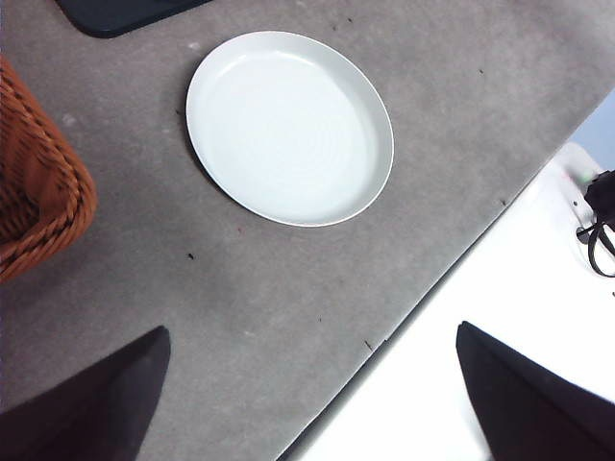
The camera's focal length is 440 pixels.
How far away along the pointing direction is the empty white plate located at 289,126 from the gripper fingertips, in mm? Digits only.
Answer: 297
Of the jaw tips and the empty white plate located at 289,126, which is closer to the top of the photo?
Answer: the empty white plate located at 289,126
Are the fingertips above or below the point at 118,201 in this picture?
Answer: below
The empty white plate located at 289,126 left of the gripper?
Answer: yep
